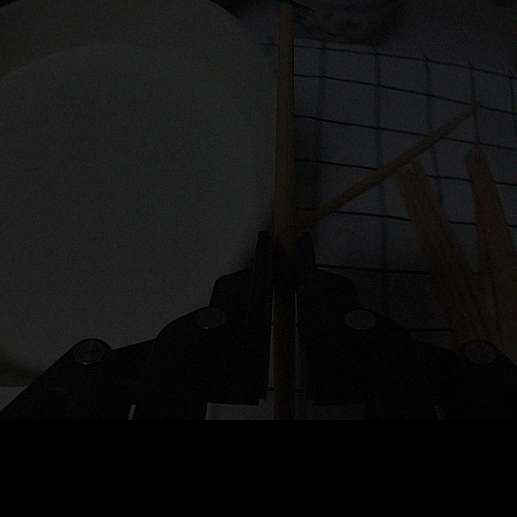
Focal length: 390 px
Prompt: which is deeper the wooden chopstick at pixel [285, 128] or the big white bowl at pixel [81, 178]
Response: big white bowl

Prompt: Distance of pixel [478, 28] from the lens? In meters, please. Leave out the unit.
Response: 0.381

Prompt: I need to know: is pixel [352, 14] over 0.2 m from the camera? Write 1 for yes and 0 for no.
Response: 1

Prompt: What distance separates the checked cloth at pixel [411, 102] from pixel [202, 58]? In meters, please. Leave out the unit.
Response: 0.175

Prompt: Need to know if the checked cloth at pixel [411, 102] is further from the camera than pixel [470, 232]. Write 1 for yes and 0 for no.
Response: 1

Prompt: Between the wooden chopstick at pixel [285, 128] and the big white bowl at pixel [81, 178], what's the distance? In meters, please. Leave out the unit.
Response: 0.152

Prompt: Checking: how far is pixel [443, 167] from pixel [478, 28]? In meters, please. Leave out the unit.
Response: 0.247

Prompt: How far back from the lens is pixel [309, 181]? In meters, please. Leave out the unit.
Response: 0.267

